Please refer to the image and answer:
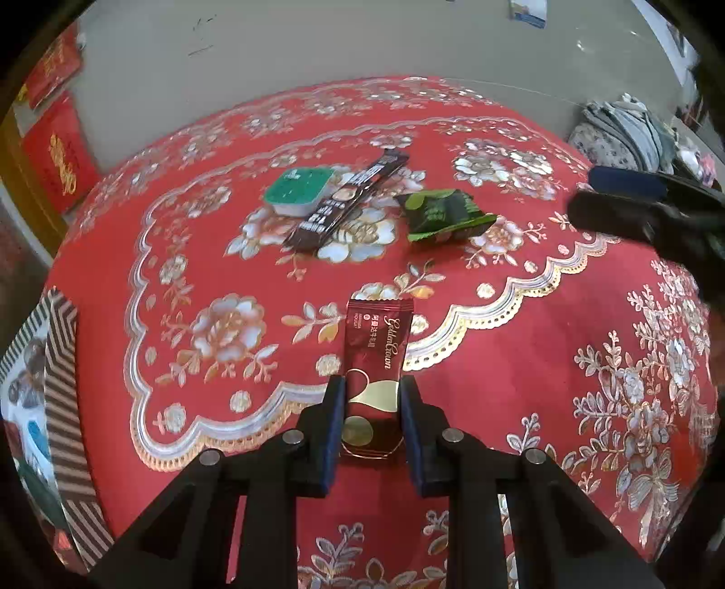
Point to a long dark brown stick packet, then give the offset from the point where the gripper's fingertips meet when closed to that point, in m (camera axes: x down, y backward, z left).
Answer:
(349,206), offset (-0.109, -0.056, 0.014)

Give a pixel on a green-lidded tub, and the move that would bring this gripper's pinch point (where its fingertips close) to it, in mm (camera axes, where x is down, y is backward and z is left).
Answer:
(297, 190), offset (-124, -56, 53)

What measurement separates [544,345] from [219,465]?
16.9cm

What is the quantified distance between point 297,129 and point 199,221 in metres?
0.188

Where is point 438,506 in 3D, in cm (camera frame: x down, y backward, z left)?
(8.8, -10.0, -3.1)

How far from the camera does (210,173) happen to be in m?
0.243

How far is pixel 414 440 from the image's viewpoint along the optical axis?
80 millimetres

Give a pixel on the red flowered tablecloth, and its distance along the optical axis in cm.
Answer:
[521, 362], 13.7 cm

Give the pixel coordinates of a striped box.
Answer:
(59,385)

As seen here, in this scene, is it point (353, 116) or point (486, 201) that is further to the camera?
point (353, 116)

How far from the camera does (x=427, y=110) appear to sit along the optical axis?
1.085ft

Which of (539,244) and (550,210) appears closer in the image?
(539,244)

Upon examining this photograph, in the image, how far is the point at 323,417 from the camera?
90 mm

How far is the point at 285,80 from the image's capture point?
40.3 cm

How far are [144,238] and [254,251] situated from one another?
0.455ft

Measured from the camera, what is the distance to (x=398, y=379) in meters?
0.119

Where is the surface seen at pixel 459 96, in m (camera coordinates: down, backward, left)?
(-0.412, -0.394, -0.172)

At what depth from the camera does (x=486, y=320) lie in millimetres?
151

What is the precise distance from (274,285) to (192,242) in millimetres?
95

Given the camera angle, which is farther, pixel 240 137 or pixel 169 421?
pixel 240 137

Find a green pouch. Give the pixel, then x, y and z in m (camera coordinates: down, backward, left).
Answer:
(442, 213), at (-0.060, -0.159, -0.045)

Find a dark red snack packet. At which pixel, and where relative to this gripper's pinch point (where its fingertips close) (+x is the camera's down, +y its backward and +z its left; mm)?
[378, 335], offset (-23, -4, -5)

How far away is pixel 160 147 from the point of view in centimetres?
32.4
